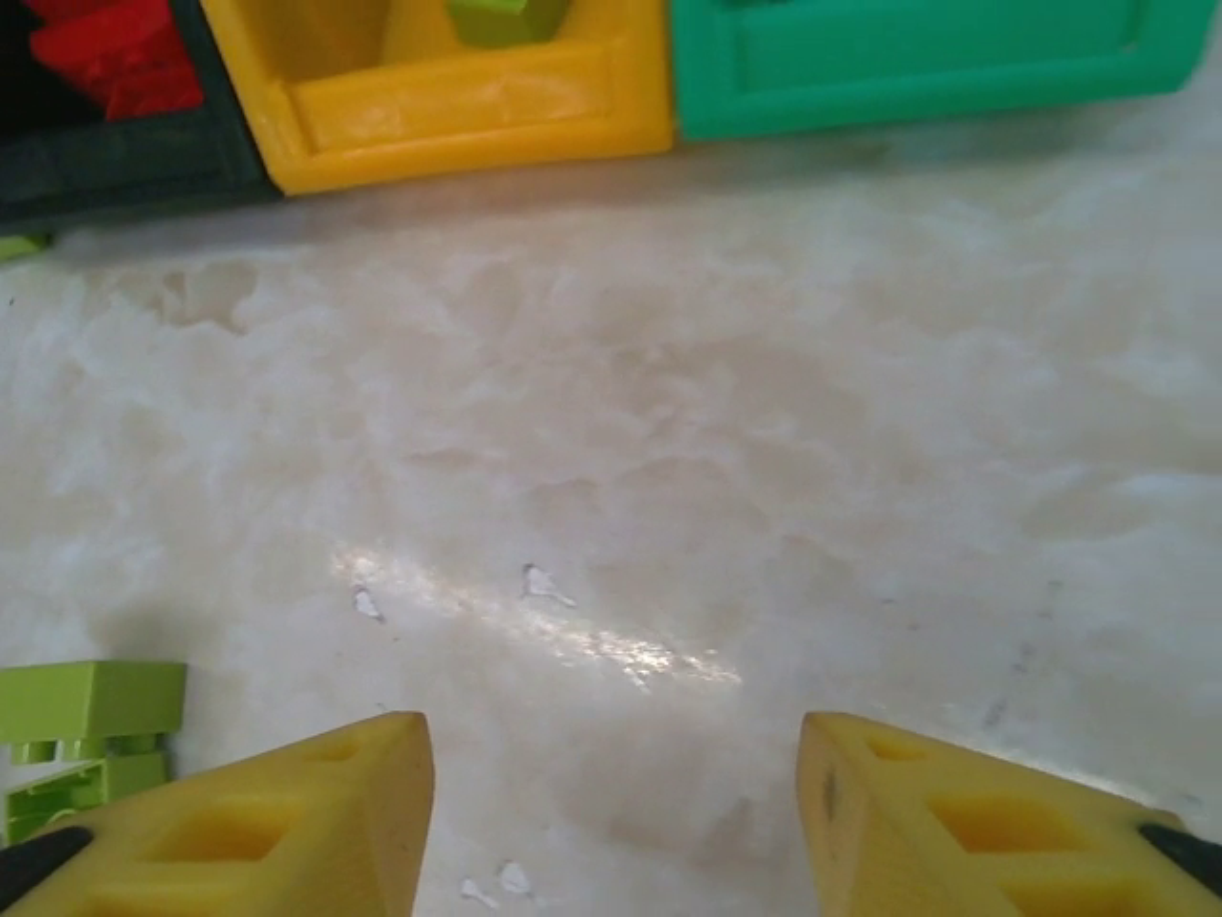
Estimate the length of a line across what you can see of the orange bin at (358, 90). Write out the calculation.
Real size ~ 12.0 cm
Edge pixels: (239, 97), (669, 97)
Size in the image = 669 - 239 = 430 px
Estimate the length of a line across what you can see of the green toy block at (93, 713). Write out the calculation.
Real size ~ 2.5 cm
Edge pixels: (90, 661), (97, 756)
Size in the image = sqrt((97 - 90)**2 + (756 - 661)**2) = 95 px
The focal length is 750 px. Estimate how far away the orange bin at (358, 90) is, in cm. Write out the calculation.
Depth = focal length * real size / size in the image = 750 * 12.0 / 430 = 20.9 cm
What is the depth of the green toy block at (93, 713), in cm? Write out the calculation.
Depth = focal length * real size / size in the image = 750 * 2.5 / 95 = 19.7 cm
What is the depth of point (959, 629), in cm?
17.7
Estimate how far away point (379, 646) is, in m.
0.21
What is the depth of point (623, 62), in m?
0.19
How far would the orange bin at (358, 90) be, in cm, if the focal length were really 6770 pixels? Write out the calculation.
Depth = focal length * real size / size in the image = 6770 * 12.0 / 430 = 188.9 cm
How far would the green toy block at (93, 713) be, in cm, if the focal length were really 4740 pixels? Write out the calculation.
Depth = focal length * real size / size in the image = 4740 * 2.5 / 95 = 124.7 cm
